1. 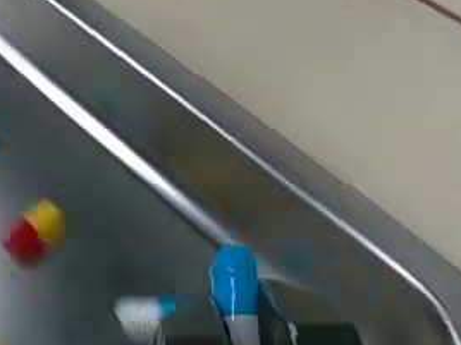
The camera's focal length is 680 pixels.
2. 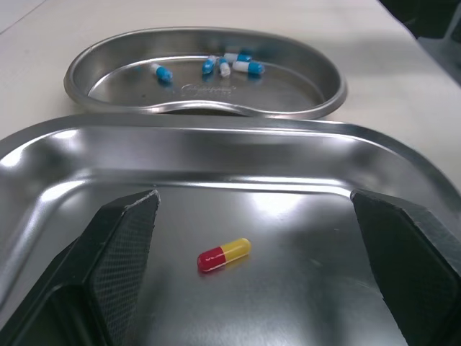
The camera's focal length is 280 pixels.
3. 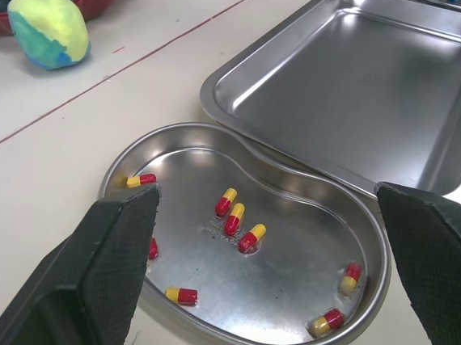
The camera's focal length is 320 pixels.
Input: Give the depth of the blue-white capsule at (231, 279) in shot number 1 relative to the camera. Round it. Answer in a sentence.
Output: The camera is separated from the blue-white capsule at (231, 279) in shot number 1 by 9 cm.
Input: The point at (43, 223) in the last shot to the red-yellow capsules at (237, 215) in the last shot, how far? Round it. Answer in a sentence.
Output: The distance separating the point at (43, 223) in the last shot and the red-yellow capsules at (237, 215) in the last shot is roughly 12 cm.
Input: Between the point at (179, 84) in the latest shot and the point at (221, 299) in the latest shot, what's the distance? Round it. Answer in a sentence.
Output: Between the point at (179, 84) in the latest shot and the point at (221, 299) in the latest shot, the distance is 20 cm.
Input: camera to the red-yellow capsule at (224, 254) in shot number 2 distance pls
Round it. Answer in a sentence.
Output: The camera's distance to the red-yellow capsule at (224, 254) in shot number 2 comes out to 12 cm.
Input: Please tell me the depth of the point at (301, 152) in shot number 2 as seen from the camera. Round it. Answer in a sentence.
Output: The point at (301, 152) in shot number 2 appears at a camera distance of 15 cm.
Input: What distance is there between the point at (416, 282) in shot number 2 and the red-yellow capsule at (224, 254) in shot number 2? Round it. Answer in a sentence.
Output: The distance from the point at (416, 282) in shot number 2 to the red-yellow capsule at (224, 254) in shot number 2 is 7 cm.
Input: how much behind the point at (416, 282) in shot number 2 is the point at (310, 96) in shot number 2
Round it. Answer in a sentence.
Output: With the point at (416, 282) in shot number 2 set to zero depth, the point at (310, 96) in shot number 2 sits at 14 cm.
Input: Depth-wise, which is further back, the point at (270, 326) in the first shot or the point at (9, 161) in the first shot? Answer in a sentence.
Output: When the point at (270, 326) in the first shot and the point at (9, 161) in the first shot are compared by camera distance, the farther is the point at (9, 161) in the first shot.
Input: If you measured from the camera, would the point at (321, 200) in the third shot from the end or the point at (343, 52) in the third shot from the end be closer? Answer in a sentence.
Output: Of the two, the point at (321, 200) in the third shot from the end and the point at (343, 52) in the third shot from the end, the one nearest the camera is the point at (321, 200) in the third shot from the end.
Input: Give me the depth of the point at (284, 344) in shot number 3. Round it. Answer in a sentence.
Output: From the lens, the point at (284, 344) in shot number 3 is about 16 cm away.
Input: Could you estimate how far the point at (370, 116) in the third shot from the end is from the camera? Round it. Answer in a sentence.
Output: From where the picture was taken, the point at (370, 116) in the third shot from the end is about 22 cm away.
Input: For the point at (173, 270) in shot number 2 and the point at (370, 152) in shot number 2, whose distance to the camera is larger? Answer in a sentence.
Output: Of the point at (173, 270) in shot number 2 and the point at (370, 152) in shot number 2, the one sitting further away is the point at (370, 152) in shot number 2.
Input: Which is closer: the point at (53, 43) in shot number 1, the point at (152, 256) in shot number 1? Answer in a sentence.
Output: Of the point at (152, 256) in shot number 1 and the point at (53, 43) in shot number 1, the one nearer the lens is the point at (152, 256) in shot number 1.
